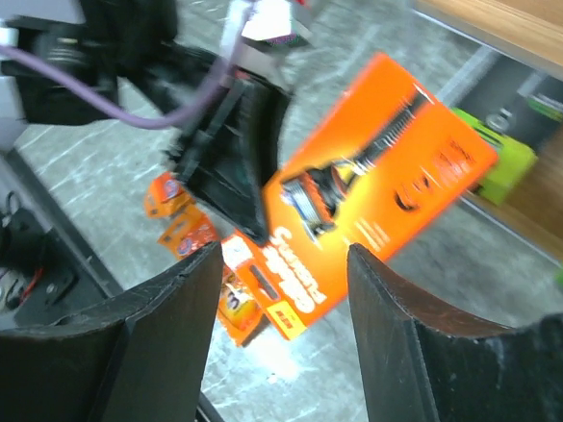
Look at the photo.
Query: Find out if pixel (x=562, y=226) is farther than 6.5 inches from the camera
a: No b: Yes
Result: b
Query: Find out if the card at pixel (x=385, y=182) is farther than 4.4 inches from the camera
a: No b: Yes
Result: b
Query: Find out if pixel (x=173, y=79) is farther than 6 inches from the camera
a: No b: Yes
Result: b
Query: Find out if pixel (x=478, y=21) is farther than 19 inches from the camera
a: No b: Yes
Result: a
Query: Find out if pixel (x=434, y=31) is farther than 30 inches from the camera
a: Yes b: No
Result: b
